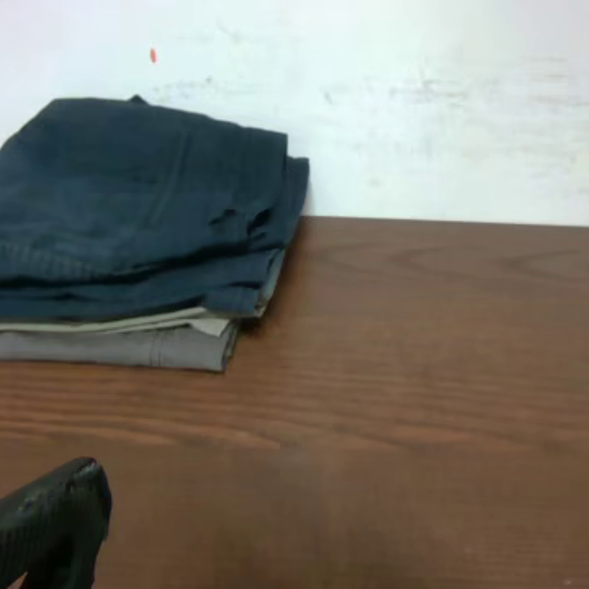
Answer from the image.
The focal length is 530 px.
What's the forward offset of the navy fabric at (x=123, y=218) from the fingertips along the tool axis (millimeters)? Tell me briefly. Around 319 millimetres to go.
Would lining up on the navy fabric mean heading right? no
